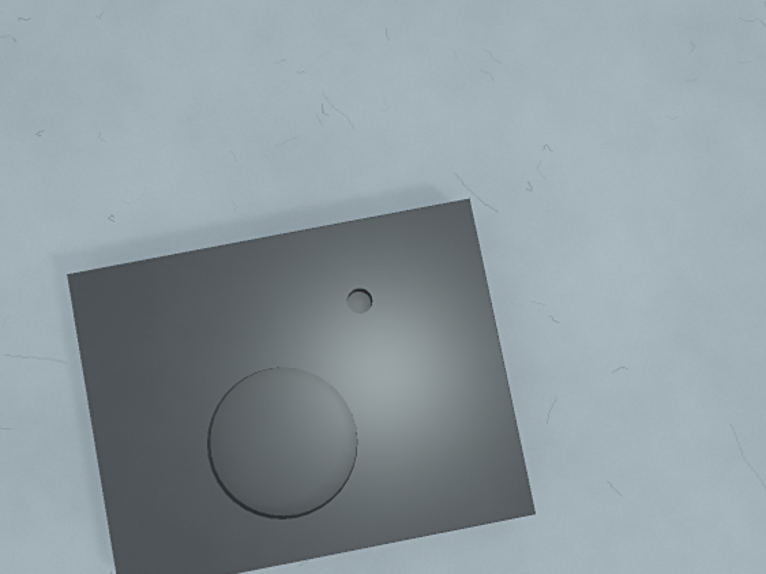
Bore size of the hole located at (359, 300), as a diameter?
~0.01 m
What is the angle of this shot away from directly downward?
~8°
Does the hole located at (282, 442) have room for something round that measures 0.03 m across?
yes
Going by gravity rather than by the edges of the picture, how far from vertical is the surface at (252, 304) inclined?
~90°
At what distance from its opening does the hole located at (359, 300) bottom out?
~0.01 m
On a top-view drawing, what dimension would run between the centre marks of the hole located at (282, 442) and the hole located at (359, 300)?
~0.06 m
